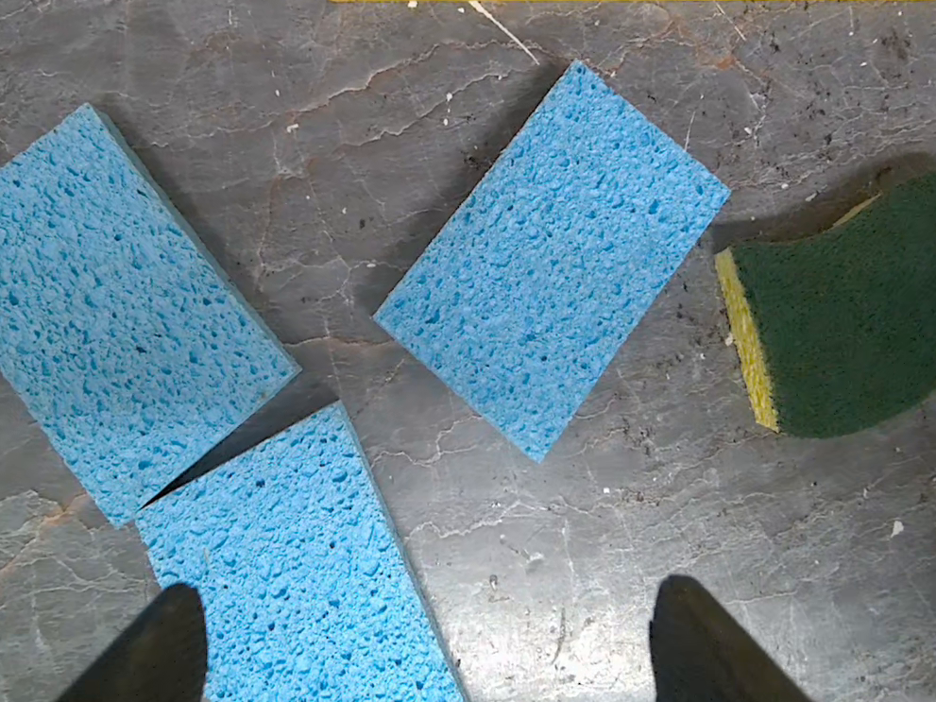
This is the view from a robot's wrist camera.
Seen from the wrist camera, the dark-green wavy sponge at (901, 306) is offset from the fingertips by one hundred seventy millimetres right.
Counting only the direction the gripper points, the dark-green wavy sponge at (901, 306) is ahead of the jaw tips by one hundred thirty-six millimetres.
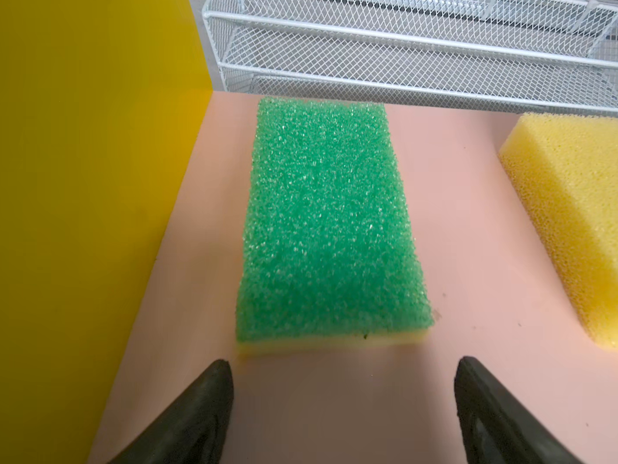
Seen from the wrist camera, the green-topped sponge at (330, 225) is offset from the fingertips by five millimetres left.
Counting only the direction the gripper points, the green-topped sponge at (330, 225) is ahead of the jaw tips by thirty-eight millimetres.
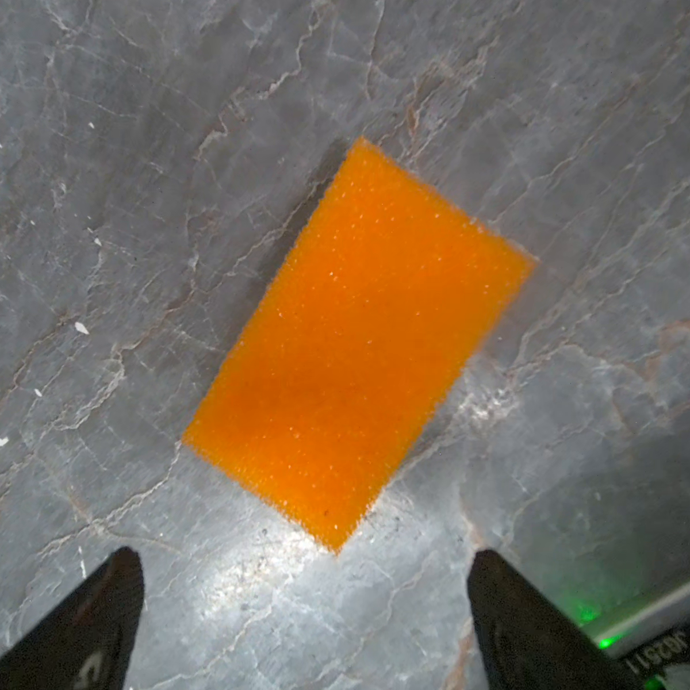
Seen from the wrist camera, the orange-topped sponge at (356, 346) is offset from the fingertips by fourteen millimetres right.
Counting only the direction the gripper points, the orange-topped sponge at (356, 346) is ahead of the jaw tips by fifty-four millimetres.
